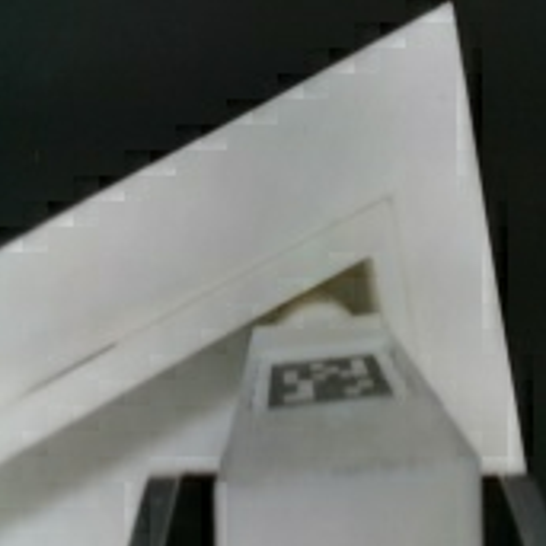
The real-world distance between pixel [359, 135] and pixel [46, 20] is approximately 4 inches.
The depth of pixel [448, 260] is 5 inches.
Of pixel [148, 142] and pixel [359, 135], the camera is farther from pixel [148, 142].
The camera is separated from pixel [116, 474] by 6 inches.
